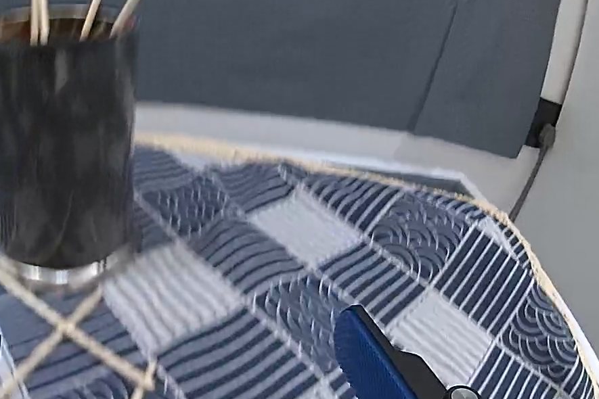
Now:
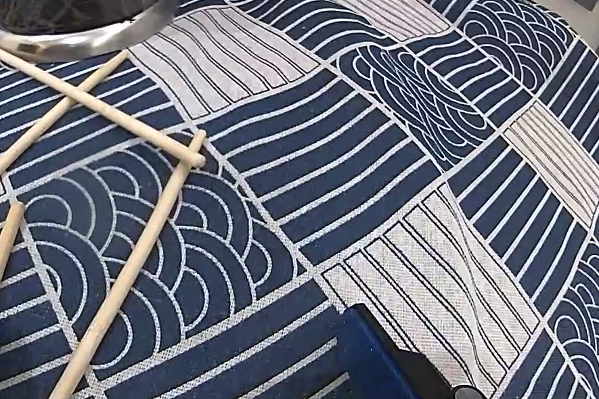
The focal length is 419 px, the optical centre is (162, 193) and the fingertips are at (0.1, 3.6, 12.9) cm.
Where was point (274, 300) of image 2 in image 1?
out of view
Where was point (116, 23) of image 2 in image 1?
[94, 262]
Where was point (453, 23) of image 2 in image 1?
[363, 233]
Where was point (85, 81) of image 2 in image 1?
[72, 316]
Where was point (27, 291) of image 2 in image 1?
out of view
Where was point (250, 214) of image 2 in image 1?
out of view
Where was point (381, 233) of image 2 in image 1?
out of view
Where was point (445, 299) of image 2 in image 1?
out of view
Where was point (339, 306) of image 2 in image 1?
out of view
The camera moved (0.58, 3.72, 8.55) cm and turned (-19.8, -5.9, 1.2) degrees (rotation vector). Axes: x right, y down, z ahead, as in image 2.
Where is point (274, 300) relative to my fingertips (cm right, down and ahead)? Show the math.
In image 1: out of view, so can't triangulate
Depth ≈ 11.9 cm
Right of the camera ≈ 3.3 cm
Down from the camera ≈ 3.2 cm
Offset = (right, down, depth) - fingertips = (3.3, 3.2, 11.9) - (0.1, 3.6, 12.9) = (3.2, -0.4, -1.0) cm
Between the fingers? maybe
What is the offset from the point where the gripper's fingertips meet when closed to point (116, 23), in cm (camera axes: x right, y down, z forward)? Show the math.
In image 1: (94, 262)
Lens distortion: too large to triangulate
Depth ≈ 19.1 cm
Right of the camera ≈ -2.2 cm
Down from the camera ≈ -8.3 cm
Offset = (right, down, depth) - fingertips = (-2.2, -8.3, 19.1) - (0.1, 3.6, 12.9) = (-2.3, -11.9, 6.2) cm
Between the fingers? no
